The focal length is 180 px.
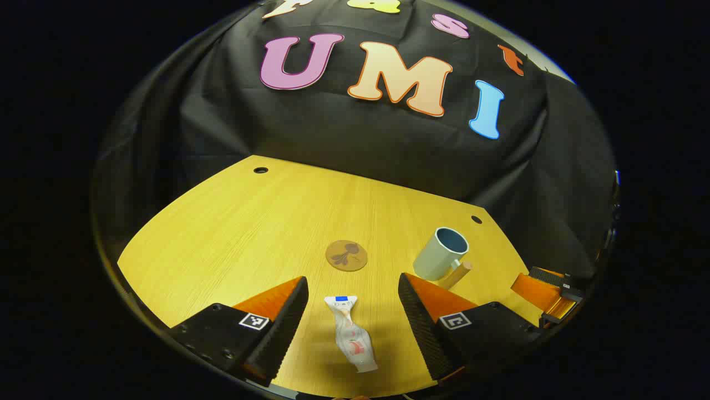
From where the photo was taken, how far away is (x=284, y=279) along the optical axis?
25.3 centimetres

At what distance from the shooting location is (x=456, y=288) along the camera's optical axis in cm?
28.8

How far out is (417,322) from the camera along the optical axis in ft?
0.28

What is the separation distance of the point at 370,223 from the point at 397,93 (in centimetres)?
47.7

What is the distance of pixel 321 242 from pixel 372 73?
58.6cm

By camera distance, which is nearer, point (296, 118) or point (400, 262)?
point (400, 262)

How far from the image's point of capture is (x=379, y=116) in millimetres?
526

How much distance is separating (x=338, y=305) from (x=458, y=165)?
0.68 m

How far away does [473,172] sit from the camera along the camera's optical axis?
615 mm

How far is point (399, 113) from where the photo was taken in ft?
1.67

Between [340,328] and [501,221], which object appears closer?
[340,328]

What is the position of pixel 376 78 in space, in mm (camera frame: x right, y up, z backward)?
(69, 462, -433)

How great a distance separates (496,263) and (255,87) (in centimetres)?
106.2

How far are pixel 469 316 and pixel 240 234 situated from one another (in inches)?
15.08

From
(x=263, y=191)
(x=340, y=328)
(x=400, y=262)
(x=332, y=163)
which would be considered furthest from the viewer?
(x=332, y=163)

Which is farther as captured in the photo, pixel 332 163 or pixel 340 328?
pixel 332 163

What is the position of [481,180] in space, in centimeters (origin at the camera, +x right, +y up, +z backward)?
(55.1, 12.3, -63.0)

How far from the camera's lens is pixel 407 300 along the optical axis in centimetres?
11.5

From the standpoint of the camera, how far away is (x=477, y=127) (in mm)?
493

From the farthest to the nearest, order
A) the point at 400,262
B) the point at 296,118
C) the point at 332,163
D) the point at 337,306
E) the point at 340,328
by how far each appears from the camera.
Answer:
the point at 332,163 > the point at 296,118 > the point at 400,262 > the point at 337,306 > the point at 340,328

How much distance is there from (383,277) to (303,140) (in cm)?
58.1

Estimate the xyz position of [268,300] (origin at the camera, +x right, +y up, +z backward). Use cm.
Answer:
(-5.7, -7.1, -9.1)

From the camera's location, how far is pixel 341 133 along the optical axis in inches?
22.89
